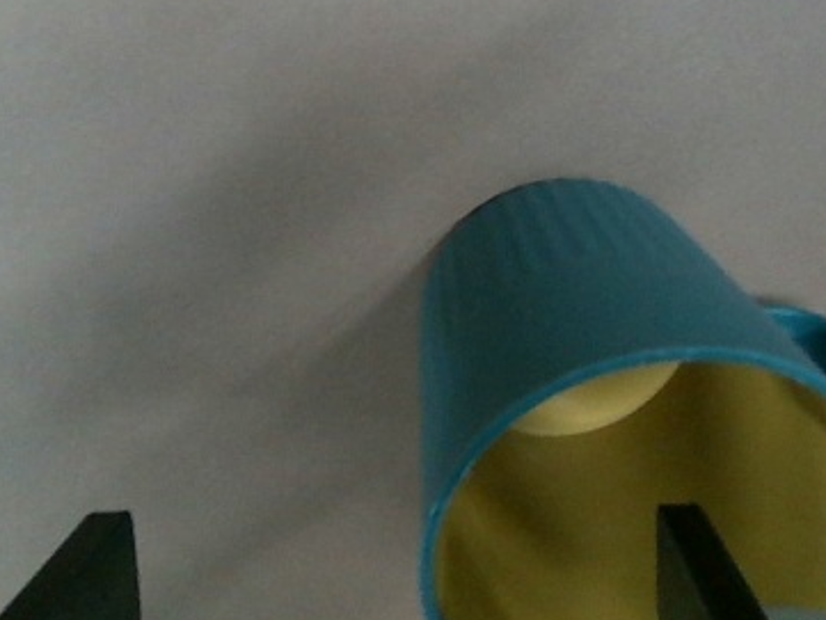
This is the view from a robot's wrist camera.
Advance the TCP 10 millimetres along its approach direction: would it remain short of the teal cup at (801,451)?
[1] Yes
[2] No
1
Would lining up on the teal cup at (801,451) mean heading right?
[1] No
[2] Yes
2
